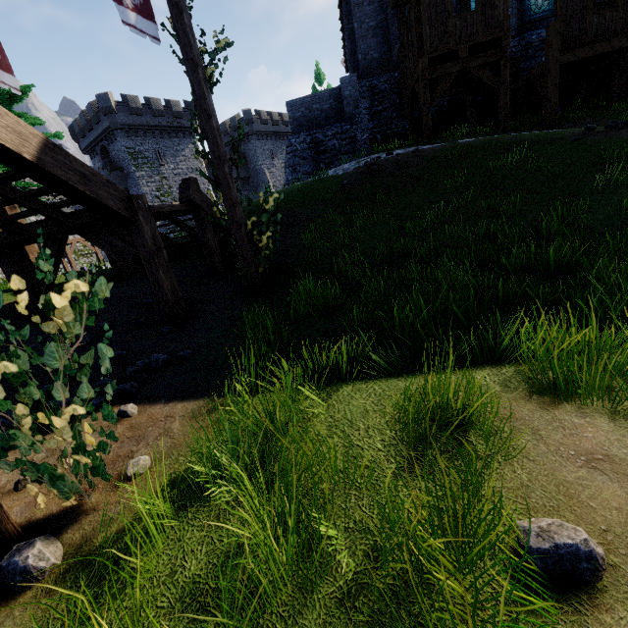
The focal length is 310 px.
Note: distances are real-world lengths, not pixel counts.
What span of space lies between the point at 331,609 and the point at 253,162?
55759mm

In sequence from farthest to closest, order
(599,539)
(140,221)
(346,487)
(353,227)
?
(353,227) → (140,221) → (346,487) → (599,539)

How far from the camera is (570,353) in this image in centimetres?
254

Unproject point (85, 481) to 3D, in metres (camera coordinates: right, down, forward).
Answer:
(-1.93, 1.41, 2.65)

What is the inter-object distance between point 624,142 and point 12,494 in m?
14.0

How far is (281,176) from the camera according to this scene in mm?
53156

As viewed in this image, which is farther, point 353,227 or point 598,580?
point 353,227

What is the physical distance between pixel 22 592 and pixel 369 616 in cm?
204

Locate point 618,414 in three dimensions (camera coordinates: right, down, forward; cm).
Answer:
(209, 69, 215)

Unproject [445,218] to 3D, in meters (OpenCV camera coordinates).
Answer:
(3.57, -2.59, 8.50)

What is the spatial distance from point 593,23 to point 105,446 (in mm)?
18557

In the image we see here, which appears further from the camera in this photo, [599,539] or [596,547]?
[599,539]

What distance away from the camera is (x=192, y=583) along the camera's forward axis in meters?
1.70

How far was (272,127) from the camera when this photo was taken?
50.5 m

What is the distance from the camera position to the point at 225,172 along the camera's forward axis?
6719 mm

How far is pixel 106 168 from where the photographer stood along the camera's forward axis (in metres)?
34.6

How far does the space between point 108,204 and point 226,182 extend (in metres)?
2.41

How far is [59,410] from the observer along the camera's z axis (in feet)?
7.30

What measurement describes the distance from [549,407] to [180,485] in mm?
2845

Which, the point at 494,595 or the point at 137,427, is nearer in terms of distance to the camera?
the point at 494,595

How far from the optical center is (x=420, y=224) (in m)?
8.18

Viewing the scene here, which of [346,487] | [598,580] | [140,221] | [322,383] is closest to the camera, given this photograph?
[598,580]

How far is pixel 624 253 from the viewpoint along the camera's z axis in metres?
5.09
